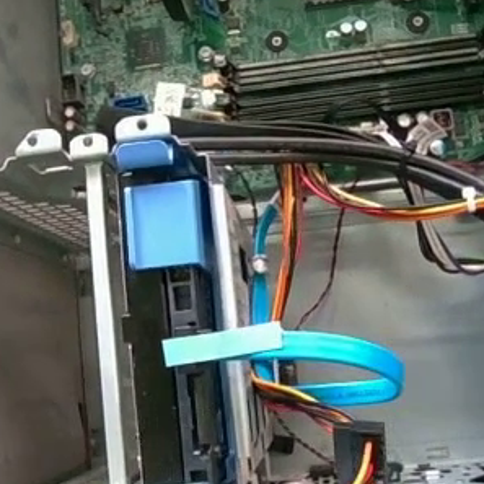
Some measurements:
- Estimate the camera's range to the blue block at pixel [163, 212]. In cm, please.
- 20 cm
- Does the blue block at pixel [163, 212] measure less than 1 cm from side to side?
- no
